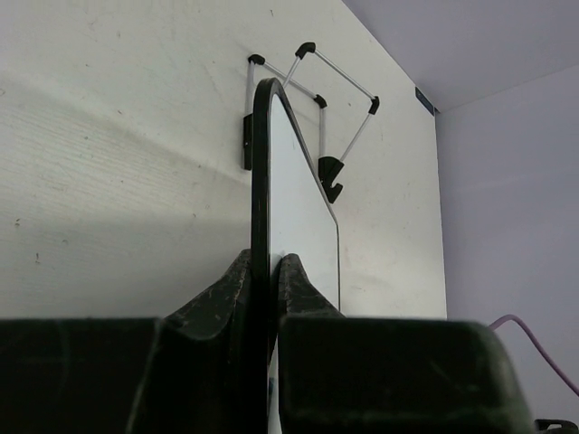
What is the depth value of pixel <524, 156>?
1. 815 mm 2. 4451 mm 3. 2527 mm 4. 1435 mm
1

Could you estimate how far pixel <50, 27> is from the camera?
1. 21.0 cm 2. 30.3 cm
2

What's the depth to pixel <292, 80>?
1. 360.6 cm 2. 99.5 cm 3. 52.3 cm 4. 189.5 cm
3

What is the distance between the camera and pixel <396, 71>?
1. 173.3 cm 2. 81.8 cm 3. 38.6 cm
2

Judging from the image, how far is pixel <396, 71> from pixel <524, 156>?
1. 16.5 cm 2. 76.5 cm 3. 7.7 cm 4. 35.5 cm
4

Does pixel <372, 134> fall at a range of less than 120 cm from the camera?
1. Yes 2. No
1

